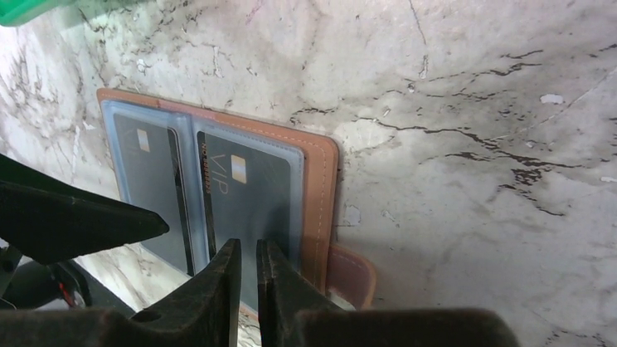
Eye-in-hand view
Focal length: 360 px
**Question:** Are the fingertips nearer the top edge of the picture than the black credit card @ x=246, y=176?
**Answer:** No.

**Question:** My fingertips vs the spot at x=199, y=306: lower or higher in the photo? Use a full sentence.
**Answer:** In the photo, the fingertips appear higher than the spot at x=199, y=306.

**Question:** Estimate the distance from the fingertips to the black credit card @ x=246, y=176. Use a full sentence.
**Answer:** The black credit card @ x=246, y=176 lies roughly 2.9 cm from the fingertips.

